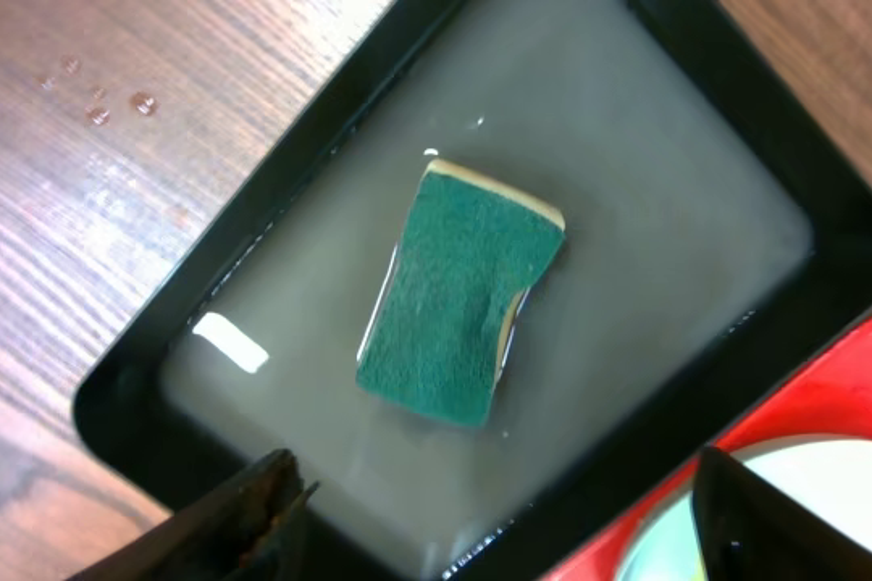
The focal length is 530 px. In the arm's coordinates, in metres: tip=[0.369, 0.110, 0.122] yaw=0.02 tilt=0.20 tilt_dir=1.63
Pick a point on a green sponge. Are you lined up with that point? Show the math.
Green sponge: pixel (482, 239)
Spot straight below the gripper: (498, 312)
Offset right in the picture ~ -0.005 m
Offset up in the picture ~ 0.028 m
Picture right, in the arm's axes = (cos(yaw), sin(yaw)) = (cos(0.02), sin(0.02)) = (1.000, 0.020)
Picture up, in the arm's axes = (-sin(yaw), cos(yaw)) = (-0.020, 1.000)
Move = offset right * picture right + offset up * picture up = -0.005 * (1.000, 0.020) + 0.028 * (-0.020, 1.000) = (-0.006, 0.028) m
New position = tip + move = (0.369, 0.110) + (-0.006, 0.028) = (0.363, 0.138) m
Distance to move = sqrt((-0.006)**2 + 0.028**2) = 0.029 m
Lined up (within 0.02 m)? 0.029 >= 0.02, so no
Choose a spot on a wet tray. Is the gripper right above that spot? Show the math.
Wet tray: pixel (611, 102)
Spot straight below the gripper: (498, 312)
Offset right in the picture ~ 0.043 m
Offset up in the picture ~ 0.077 m
Picture right, in the arm's axes = (cos(yaw), sin(yaw)) = (cos(0.02), sin(0.02)) = (1.000, 0.020)
Picture up, in the arm's axes = (-sin(yaw), cos(yaw)) = (-0.020, 1.000)
Move = offset right * picture right + offset up * picture up = 0.043 * (1.000, 0.020) + 0.077 * (-0.020, 1.000) = (0.041, 0.078) m
New position = tip + move = (0.369, 0.110) + (0.041, 0.078) = (0.410, 0.188) m
Distance to move = sqrt(0.041**2 + 0.078**2) = 0.088 m
Lined up (within 0.02 m)? 0.088 >= 0.02, so no
